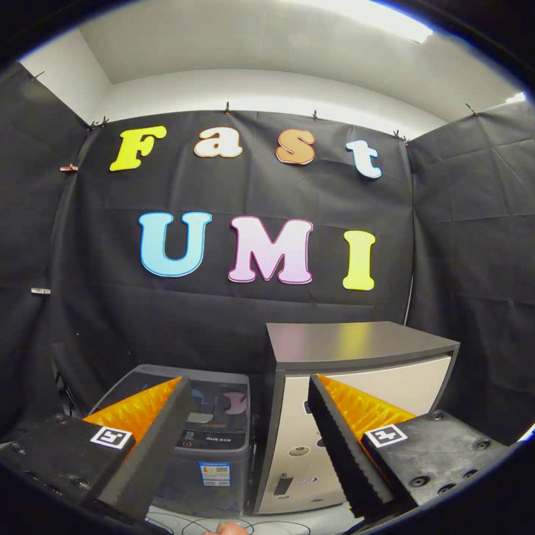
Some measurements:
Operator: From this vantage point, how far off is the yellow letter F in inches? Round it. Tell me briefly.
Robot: Roughly 39 inches from the viewpoint.
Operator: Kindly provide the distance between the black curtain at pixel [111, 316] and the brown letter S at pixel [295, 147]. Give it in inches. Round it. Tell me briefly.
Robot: approx 50 inches
